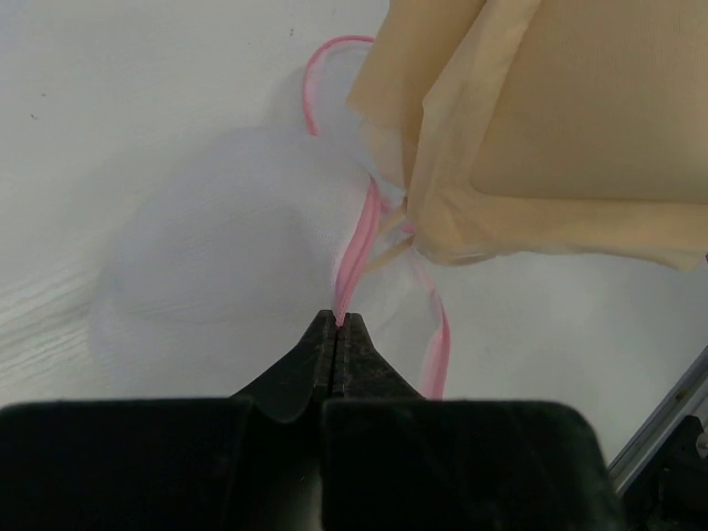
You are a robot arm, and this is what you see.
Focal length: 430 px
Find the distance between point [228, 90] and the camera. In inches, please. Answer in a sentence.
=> I'd say 11.7 in.
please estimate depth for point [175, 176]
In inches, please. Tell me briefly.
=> Approximately 10.9 in.
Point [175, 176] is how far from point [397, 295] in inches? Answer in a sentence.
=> The distance is about 7.0 in.
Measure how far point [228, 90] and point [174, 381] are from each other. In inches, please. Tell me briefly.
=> 7.7 in
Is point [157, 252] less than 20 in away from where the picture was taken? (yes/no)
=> yes
